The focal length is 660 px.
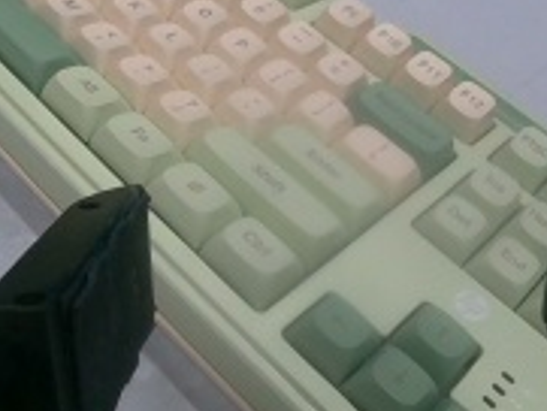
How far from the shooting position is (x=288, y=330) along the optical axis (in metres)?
0.161

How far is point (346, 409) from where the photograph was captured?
151mm

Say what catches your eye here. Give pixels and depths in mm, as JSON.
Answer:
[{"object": "keyboard", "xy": [158, 43], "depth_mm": 213}]

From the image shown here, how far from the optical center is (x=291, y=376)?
154 millimetres

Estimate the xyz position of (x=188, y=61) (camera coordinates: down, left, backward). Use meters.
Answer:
(-0.045, 0.027, -0.210)

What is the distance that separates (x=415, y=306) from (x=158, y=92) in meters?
0.098

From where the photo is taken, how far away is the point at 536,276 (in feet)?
0.608

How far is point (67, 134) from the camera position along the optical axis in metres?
0.189

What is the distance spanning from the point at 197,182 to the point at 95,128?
0.035m

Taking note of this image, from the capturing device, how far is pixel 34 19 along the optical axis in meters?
0.209

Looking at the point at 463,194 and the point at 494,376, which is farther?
the point at 463,194

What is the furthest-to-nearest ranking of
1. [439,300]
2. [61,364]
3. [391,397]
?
[439,300] → [391,397] → [61,364]

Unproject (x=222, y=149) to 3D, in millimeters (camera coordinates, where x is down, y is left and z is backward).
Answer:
(-16, 14, -187)

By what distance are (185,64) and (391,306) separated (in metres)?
0.099

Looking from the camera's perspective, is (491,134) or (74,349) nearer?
(74,349)

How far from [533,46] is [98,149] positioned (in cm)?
26.0

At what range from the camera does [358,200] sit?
0.187 metres

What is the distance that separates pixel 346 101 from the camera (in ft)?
0.721
